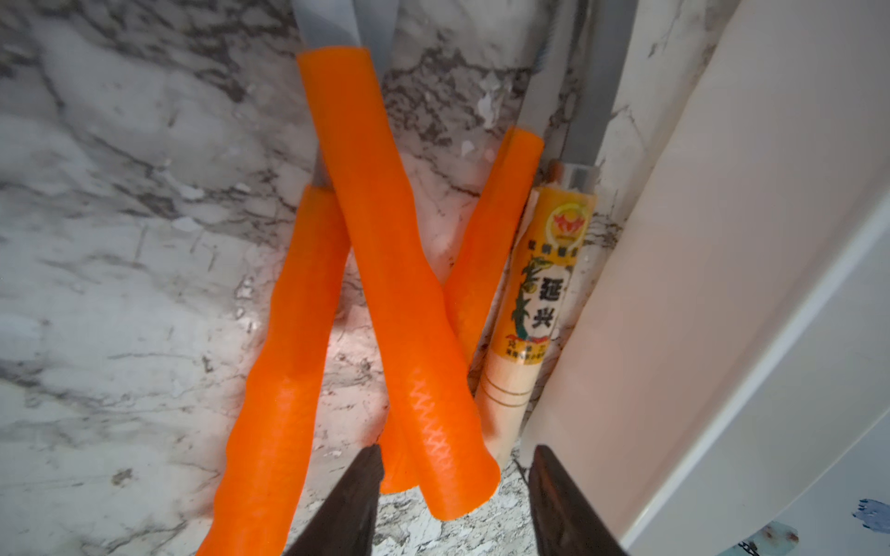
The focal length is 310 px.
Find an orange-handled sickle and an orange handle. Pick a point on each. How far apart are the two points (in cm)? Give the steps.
Orange-handled sickle: pixel (471, 286), depth ≈ 11.1 cm
Orange handle: pixel (270, 439), depth ≈ 10.2 cm
Offset in the image plane ≈ 8.1 cm
Depth offset = 11.1 - 10.2 = 0.9 cm
Distance = √(offset in the image plane² + depth offset²) = √(8.1² + 0.9²) = 8.1 cm
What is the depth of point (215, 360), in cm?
10.3
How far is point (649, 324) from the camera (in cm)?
11.7
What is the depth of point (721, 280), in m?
0.094
